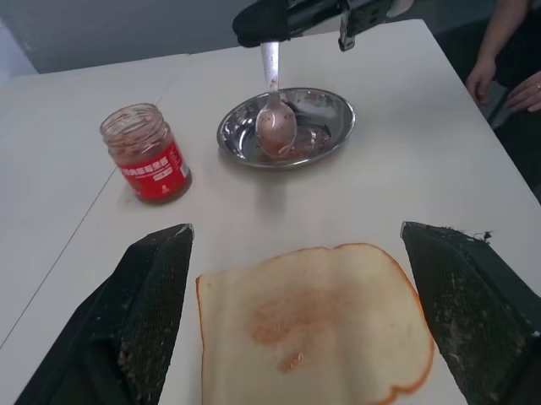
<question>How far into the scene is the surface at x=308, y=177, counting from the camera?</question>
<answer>About 0.321 m.</answer>
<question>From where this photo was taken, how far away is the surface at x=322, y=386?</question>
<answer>Approximately 0.185 m.</answer>
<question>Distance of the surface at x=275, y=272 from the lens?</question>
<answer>About 0.241 m from the camera.</answer>
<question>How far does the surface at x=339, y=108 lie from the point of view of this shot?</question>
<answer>Estimated at 0.356 m.</answer>
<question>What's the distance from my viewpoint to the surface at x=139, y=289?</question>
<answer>It's roughly 0.064 m from the lens.</answer>
